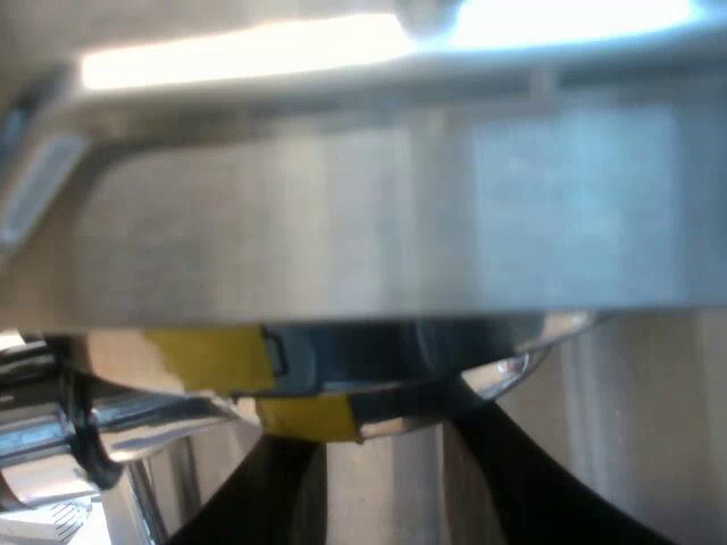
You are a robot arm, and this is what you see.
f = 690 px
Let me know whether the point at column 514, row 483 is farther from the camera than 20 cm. No.
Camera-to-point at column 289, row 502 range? 8.0 cm.
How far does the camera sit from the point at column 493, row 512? 7.6 cm.
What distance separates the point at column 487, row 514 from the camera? 8.0 cm.
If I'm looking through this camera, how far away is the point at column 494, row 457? 8.4 cm.
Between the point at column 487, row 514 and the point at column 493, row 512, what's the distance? 0.4 cm.
